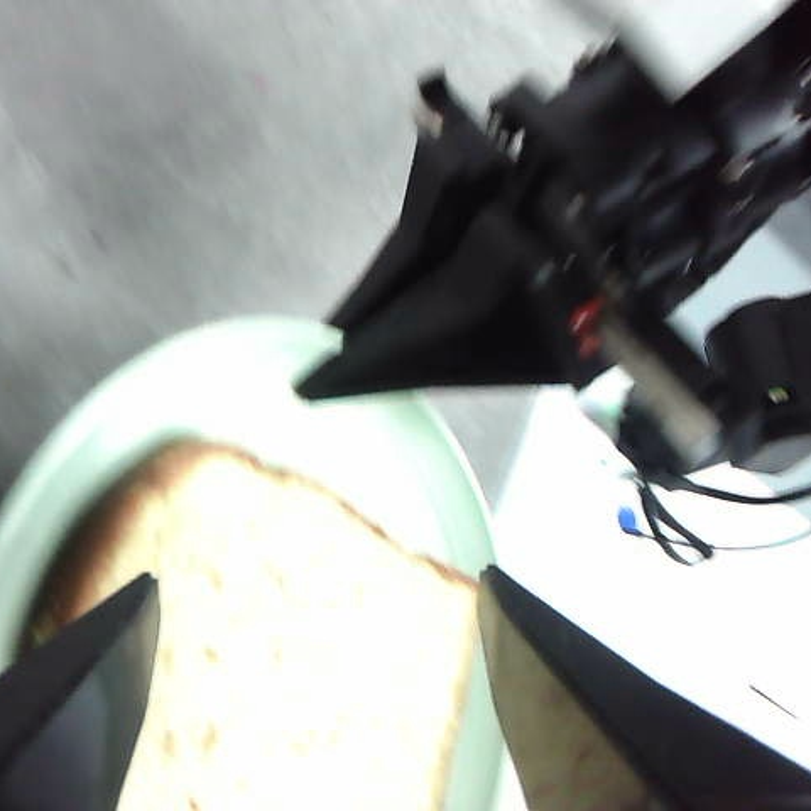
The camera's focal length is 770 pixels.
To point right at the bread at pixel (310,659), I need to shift 0.4 cm left and 6.0 cm down.
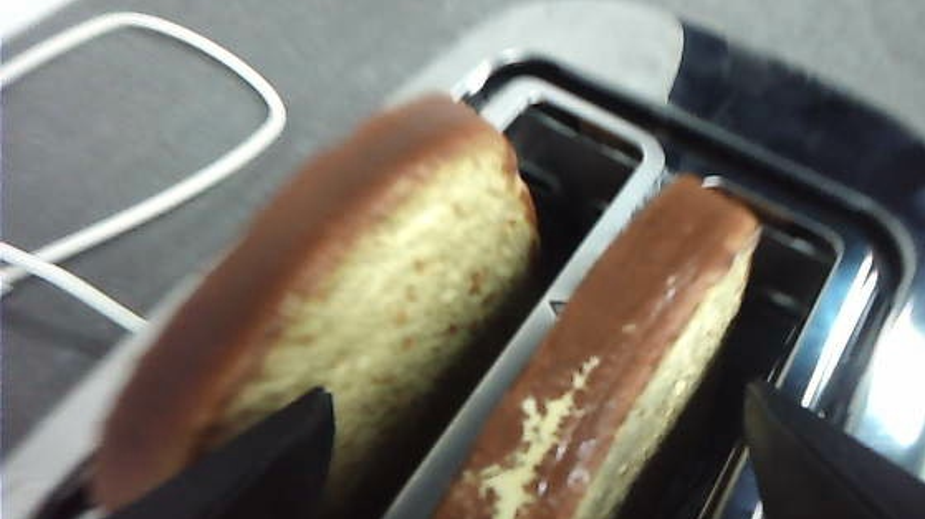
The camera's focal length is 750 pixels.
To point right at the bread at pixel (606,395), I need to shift 0.9 cm right and 0.5 cm up.
